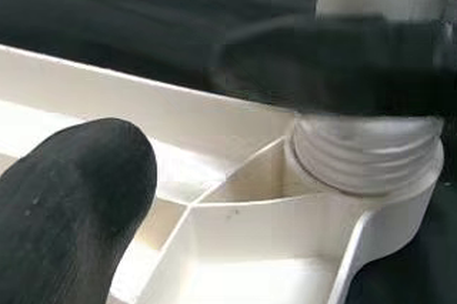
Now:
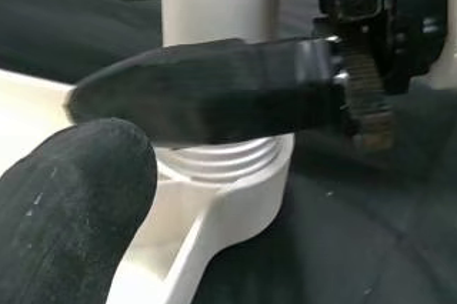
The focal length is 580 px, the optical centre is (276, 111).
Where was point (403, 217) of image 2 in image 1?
out of view
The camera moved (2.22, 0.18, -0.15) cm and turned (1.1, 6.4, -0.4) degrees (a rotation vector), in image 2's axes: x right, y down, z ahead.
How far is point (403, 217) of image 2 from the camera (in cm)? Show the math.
In image 1: out of view, so can't triangulate
Depth by eye: about 24.4 cm
